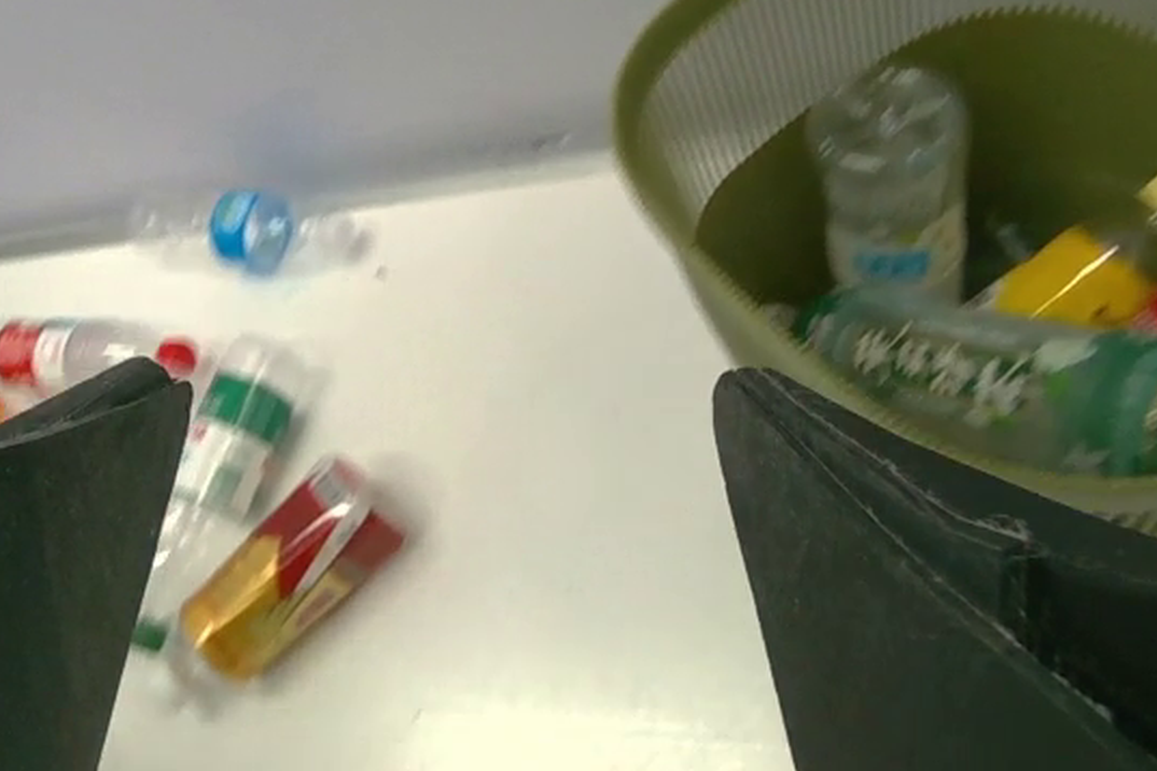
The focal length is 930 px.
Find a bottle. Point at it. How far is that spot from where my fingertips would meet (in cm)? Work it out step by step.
Where the fingertips would meet: at (447, 371), depth ≈ 14.9 cm
Bottle: at (884, 130), depth ≈ 41.1 cm
Ahead = object depth - fingertip depth = 41.1 - 14.9 = 26.2 cm
Right of the fingertips ≈ 19.0 cm
Down from the fingertips ≈ -7.4 cm
Distance = √(ahead² + right² + down²) = √(26.2² + 19.0² + (-7.4)²) = 33.2 cm
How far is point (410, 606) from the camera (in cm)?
59.3
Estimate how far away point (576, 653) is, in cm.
53.8
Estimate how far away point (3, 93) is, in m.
0.799
